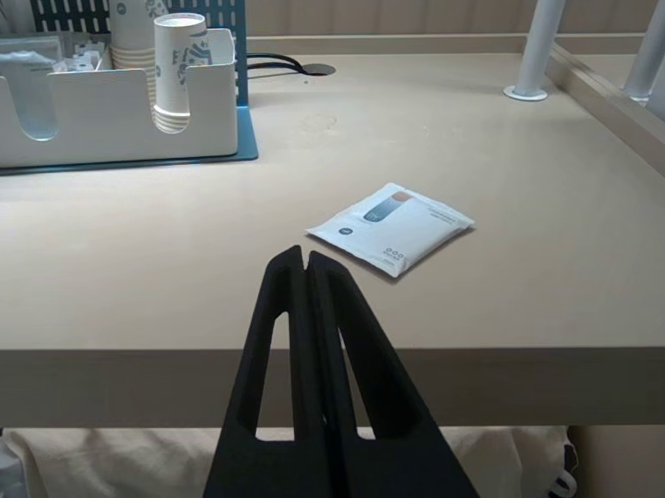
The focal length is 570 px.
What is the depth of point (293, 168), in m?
0.617
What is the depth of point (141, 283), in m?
0.466
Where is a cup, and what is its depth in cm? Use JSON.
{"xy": [180, 27], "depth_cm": 55.9}
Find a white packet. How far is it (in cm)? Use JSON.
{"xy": [389, 230], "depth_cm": 50.7}
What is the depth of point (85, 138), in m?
0.608
